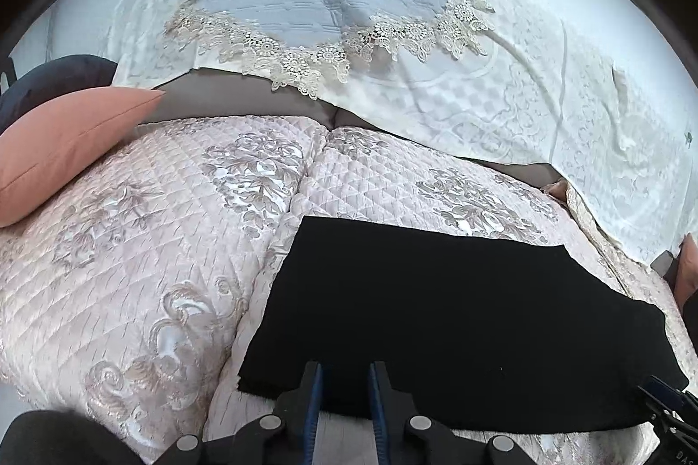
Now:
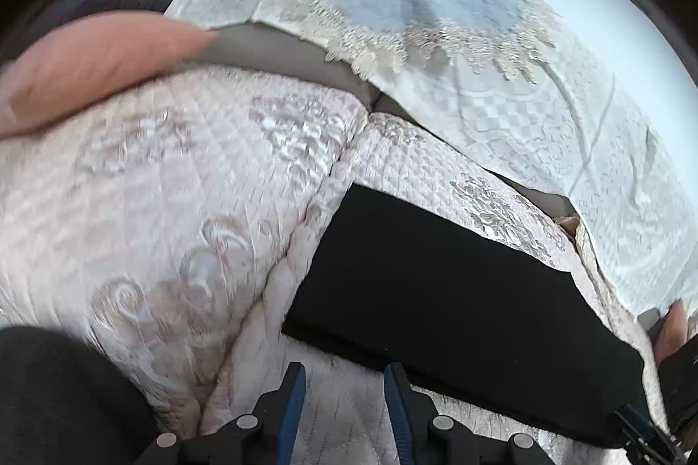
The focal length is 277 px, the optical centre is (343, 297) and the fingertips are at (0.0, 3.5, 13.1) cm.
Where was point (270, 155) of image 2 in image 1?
[222, 209]
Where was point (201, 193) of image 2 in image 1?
[159, 268]
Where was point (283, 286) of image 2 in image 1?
[242, 341]
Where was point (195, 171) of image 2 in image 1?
[152, 246]
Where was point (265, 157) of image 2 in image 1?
[217, 212]
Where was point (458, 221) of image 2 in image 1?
[425, 225]
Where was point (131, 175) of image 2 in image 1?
[99, 261]
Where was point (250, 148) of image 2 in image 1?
[202, 207]
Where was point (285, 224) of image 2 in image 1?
[244, 276]
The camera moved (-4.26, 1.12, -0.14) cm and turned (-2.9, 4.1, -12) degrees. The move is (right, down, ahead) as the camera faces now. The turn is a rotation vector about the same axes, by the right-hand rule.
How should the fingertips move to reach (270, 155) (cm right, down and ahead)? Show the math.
Same point in image 1: (222, 209)
Lens distortion: large, but it mostly cancels out here
With the camera's turn undone = (222, 209) rotated by (2.9, -4.1, 12) degrees = (219, 163)
Parallax in x = 219 - 270 = -51 px
Pixels from centre = 219 - 343 = -124 px
Depth = (focal length * move right - pixels from centre * move ahead) / parallax = (277 * (-4.26) - (-124) * (-0.14)) / (-51) = (-1180.02 - 17.36) / (-51) = -1197.38 / (-51) = 23.5 cm
Right of the camera ≈ -7.0 cm
Down from the camera ≈ -13.7 cm
Offset = (right, down, depth) - fingertips = (-7.0, -13.7, 23.5) - (0.0, 3.5, 13.1) = (-7.0, -17.2, 10.4) cm
Would closing now pinch that exact spot? no
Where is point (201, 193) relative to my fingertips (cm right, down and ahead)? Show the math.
Same point in image 1: (159, 268)
Lens distortion: too large to triangulate
Depth ≈ 16.0 cm
Right of the camera ≈ -9.6 cm
Down from the camera ≈ -7.0 cm
Offset = (right, down, depth) - fingertips = (-9.6, -7.0, 16.0) - (0.0, 3.5, 13.1) = (-9.6, -10.5, 2.9) cm
Would closing now pinch that exact spot? no
